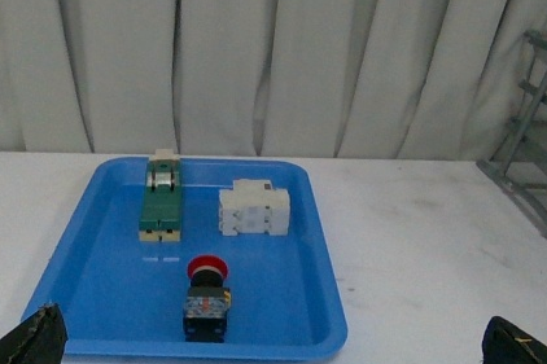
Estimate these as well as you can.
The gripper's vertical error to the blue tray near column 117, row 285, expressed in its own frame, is 25.2 centimetres down.
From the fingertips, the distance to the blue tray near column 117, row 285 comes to 42.0 centimetres.
